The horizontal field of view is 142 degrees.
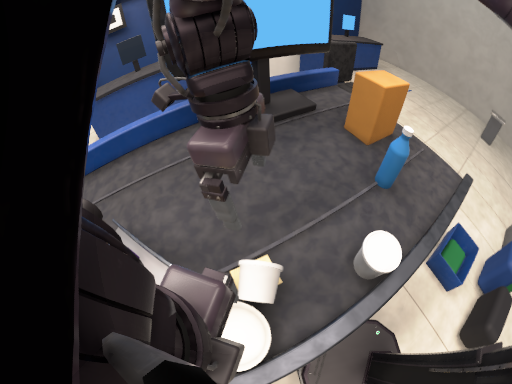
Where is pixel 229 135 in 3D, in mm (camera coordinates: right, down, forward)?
(-23, -50, 178)

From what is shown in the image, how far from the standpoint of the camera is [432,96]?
3.05m

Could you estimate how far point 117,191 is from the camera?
64.6cm

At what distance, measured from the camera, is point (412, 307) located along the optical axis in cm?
95.4

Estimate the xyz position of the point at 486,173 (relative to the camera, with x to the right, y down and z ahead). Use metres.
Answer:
(3.289, -0.264, 1.615)

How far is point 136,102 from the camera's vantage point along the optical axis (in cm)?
224.1

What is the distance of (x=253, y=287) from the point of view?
1.191 feet

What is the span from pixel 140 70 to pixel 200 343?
127.31 inches

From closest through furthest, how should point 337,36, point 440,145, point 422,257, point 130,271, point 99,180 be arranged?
point 130,271 → point 422,257 → point 99,180 → point 440,145 → point 337,36

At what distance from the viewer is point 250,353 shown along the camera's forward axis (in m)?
0.33

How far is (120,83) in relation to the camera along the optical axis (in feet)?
6.57

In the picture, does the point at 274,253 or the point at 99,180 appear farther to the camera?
the point at 99,180

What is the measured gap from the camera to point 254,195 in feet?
1.99

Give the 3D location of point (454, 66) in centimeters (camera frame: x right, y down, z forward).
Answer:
(482.1, -304.8, 267.0)

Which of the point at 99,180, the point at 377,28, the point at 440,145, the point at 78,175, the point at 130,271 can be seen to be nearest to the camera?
the point at 78,175

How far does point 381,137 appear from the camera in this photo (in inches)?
28.98

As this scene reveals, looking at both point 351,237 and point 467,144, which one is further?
point 467,144

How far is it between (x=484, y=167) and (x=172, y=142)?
3.83 m

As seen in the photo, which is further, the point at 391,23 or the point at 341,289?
the point at 391,23

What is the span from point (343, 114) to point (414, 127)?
7.560 feet

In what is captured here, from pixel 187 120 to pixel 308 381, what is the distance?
1.29 m

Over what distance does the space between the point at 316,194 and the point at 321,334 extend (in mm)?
385

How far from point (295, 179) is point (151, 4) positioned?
2.368 ft
